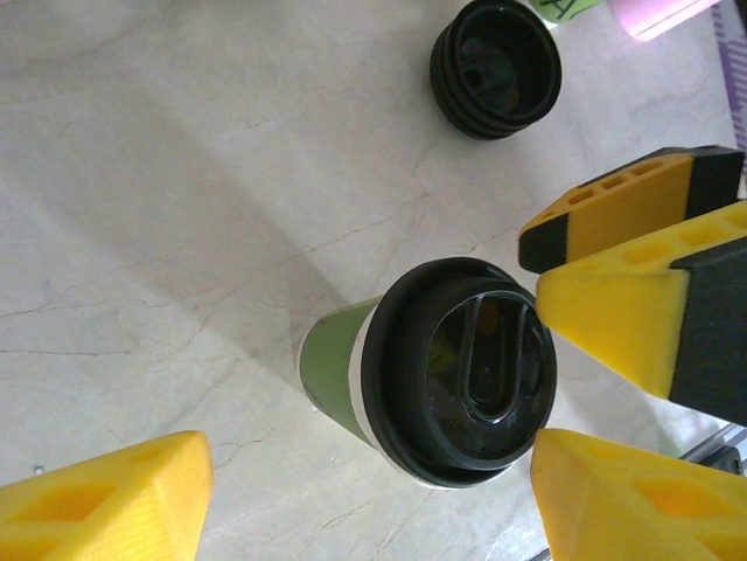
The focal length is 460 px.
Am I supposed to move up or down in my camera frame to point at the spare black lid at <496, 63>? Return JSON. -> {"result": "up"}
need to line the fingers up with the spare black lid at <496, 63>, which way, left or right? Return JSON. -> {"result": "right"}
Quick check: fingertips to the spare black lid at <496, 63>, along the approach axis, how far? Answer in cm. Return JSON. -> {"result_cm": 29.2}
